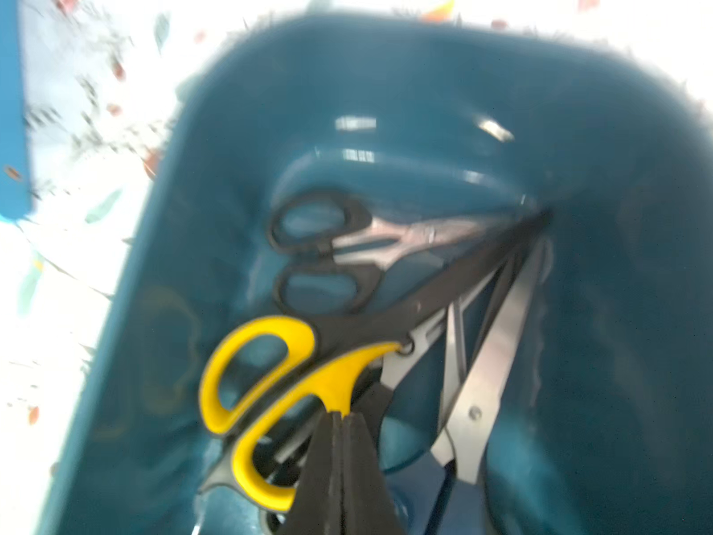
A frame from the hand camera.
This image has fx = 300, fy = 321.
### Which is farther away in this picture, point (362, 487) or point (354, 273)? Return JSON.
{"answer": "point (354, 273)"}

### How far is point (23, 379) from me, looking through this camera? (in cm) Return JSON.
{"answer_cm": 14.3}

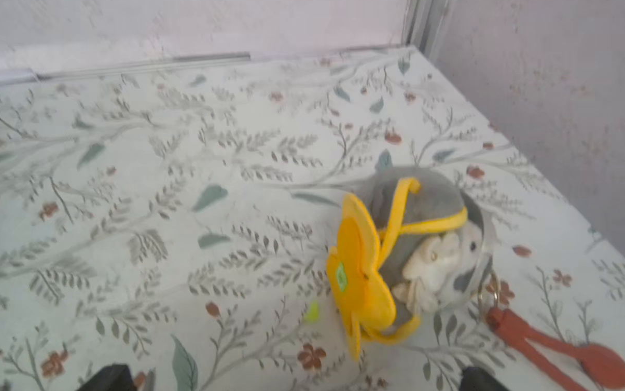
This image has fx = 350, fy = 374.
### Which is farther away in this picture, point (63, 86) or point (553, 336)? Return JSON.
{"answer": "point (63, 86)"}

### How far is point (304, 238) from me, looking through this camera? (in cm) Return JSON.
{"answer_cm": 24.6}

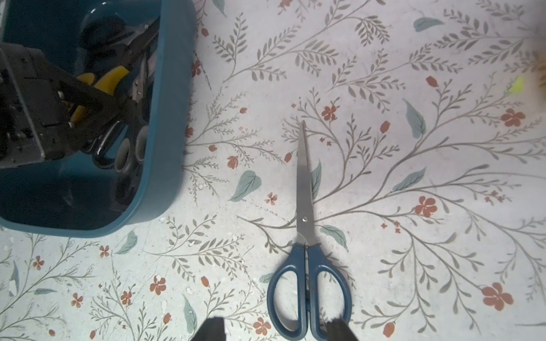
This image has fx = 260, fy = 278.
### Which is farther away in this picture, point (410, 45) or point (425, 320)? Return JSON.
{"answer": "point (410, 45)"}

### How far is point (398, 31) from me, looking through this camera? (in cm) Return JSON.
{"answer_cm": 23.2}

